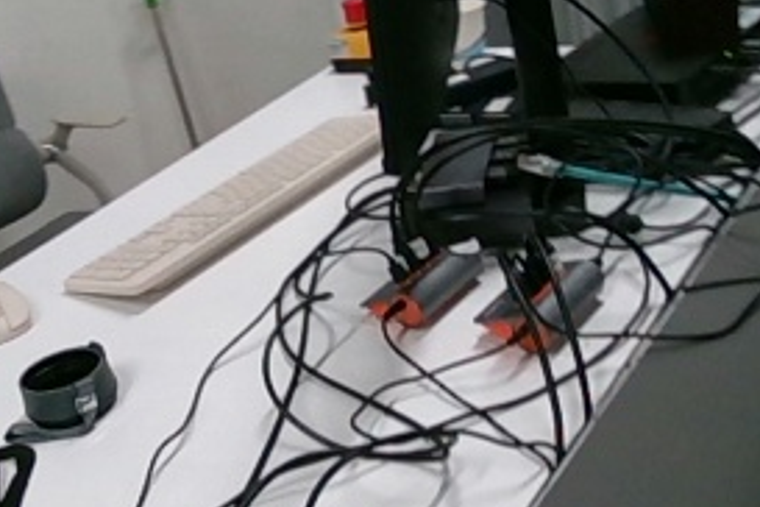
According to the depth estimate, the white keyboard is 110.7 cm from the camera.
